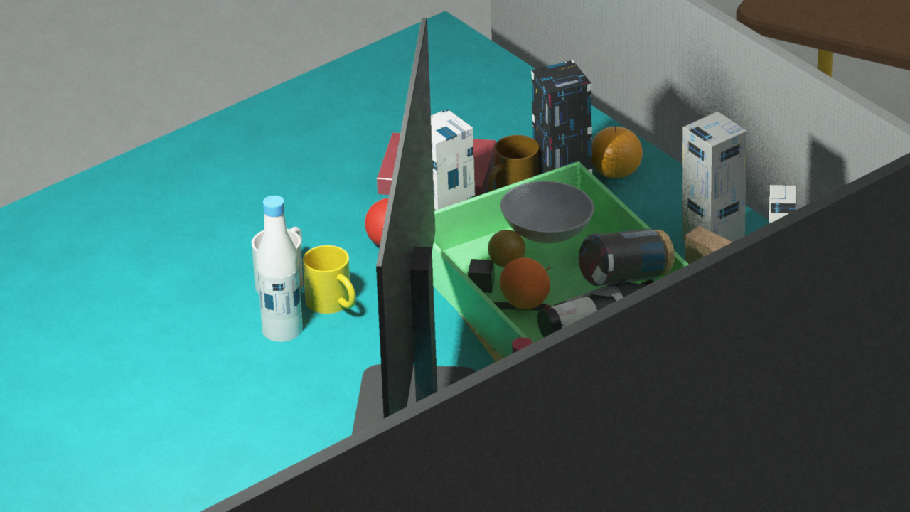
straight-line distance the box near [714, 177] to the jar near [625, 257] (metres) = 0.21
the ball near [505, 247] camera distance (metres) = 5.52
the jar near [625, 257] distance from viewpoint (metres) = 5.42
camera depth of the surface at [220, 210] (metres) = 5.76
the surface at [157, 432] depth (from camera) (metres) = 5.31
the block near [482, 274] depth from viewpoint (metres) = 5.54
